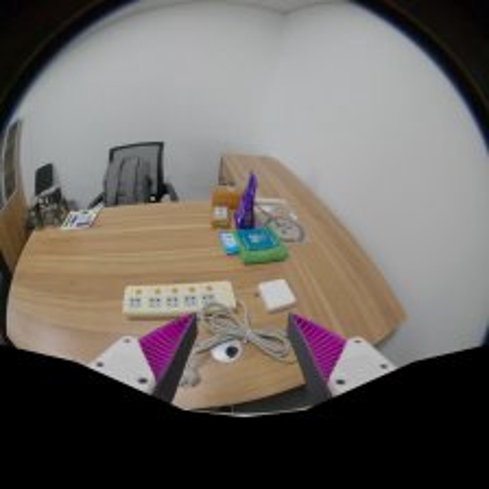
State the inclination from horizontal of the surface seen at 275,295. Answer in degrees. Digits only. 1
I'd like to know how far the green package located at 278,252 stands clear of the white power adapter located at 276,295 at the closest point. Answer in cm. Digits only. 8.6
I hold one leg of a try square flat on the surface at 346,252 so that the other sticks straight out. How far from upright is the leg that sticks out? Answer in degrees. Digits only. 0
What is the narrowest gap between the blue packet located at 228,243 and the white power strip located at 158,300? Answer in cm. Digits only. 13.6
